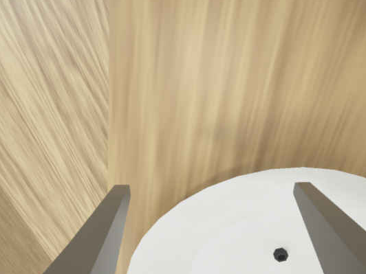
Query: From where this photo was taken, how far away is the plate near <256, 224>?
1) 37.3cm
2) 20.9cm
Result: 2)
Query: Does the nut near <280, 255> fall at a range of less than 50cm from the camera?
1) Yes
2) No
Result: 1)
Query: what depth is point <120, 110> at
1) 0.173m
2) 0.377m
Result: 1)
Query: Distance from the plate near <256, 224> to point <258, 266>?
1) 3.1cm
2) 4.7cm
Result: 2)
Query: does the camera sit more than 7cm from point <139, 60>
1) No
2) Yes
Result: 2)
